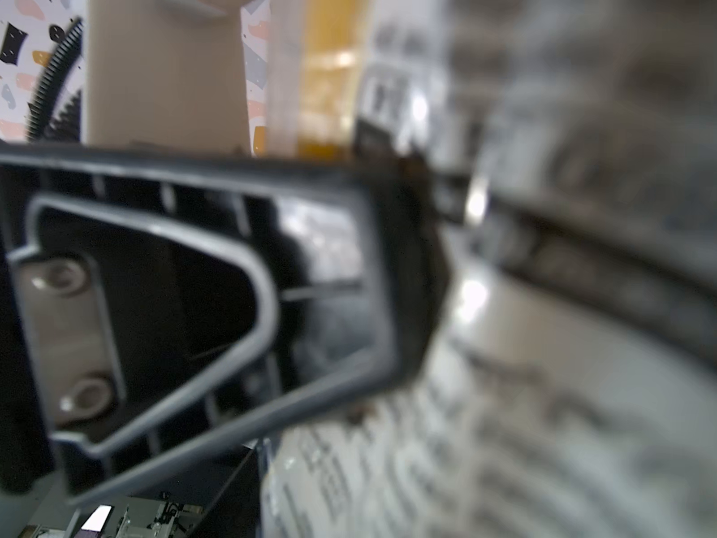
please estimate depth for the spot at pixel (x=86, y=124)
Answer in millimetres.
74mm
how far away is the spot at pixel (x=370, y=517) from the camera in this shot
Answer in millimetres.
57mm
The spot at pixel (x=358, y=446) is how far from the camera, in millimetres?
60mm
Give me the range from the camera to the spot at pixel (x=408, y=482). Answer in millimetres.
54mm
Checking: how far is the spot at pixel (x=385, y=456) from my camera right now, in millimetres?
57mm
Using depth, how far is the spot at pixel (x=408, y=482) from the spot at pixel (x=358, y=446), in millimetres?
11mm
